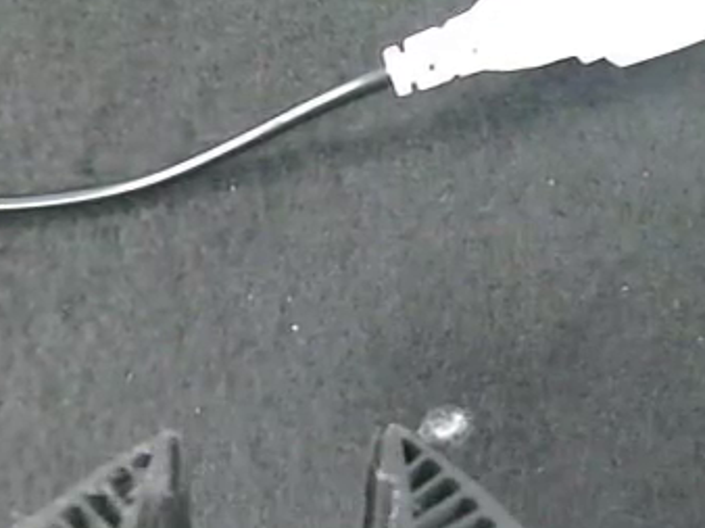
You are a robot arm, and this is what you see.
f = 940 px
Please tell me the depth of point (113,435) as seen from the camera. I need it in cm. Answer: 16.7 cm.
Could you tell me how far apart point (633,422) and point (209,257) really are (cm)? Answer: 7.9 cm.
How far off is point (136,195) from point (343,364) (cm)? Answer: 5.2 cm.
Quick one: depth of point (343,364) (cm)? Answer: 16.7 cm.
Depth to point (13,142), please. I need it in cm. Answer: 18.6 cm.
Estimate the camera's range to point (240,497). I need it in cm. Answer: 16.2 cm.
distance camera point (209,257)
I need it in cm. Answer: 17.5 cm.
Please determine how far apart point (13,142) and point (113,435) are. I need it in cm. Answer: 6.3 cm.
